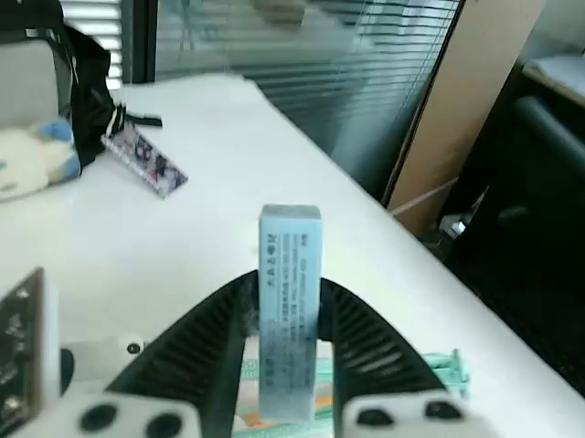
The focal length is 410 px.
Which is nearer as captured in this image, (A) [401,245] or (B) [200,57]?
(A) [401,245]

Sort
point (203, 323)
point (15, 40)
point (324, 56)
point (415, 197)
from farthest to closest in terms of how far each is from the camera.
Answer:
point (415, 197), point (324, 56), point (15, 40), point (203, 323)

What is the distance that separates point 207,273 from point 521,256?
0.447 meters

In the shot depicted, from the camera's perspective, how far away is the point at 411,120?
3.809 ft

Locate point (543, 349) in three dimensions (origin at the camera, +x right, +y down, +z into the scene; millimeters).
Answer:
(354, 192, 606)

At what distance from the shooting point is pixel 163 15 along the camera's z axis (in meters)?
0.616

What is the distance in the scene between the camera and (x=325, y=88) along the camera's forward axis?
3.055 ft

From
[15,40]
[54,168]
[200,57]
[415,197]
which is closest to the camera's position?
[15,40]

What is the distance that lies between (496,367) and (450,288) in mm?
100

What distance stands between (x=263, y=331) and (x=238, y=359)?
20mm

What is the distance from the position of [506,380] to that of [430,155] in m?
0.866

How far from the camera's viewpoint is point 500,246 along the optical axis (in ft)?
2.071

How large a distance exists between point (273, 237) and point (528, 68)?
57.31 inches

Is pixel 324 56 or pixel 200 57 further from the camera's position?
pixel 324 56

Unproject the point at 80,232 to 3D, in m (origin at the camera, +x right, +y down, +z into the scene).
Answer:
(-0.223, 0.013, 0.419)

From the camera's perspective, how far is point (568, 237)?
0.512 metres

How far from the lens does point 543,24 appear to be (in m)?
1.195

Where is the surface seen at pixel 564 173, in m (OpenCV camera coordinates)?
(0.292, -0.050, 0.459)

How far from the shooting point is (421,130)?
1.082 meters

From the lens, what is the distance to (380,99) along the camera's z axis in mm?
1066

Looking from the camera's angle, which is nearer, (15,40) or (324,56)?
(15,40)

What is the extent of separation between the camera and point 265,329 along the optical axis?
12.4 cm

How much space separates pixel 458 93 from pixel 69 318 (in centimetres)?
104.0
